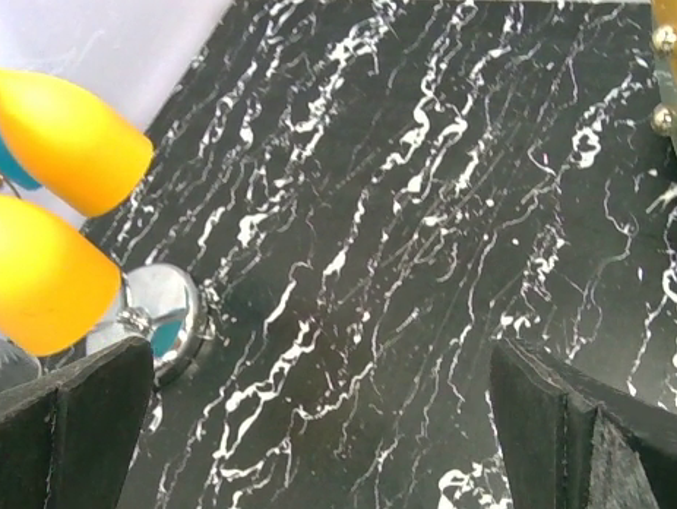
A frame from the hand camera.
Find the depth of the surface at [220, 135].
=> ~28.7 inches
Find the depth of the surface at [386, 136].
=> ~24.2 inches
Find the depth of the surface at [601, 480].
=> ~3.4 inches
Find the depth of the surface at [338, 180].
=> ~24.1 inches
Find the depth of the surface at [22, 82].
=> ~15.7 inches
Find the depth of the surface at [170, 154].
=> ~29.5 inches
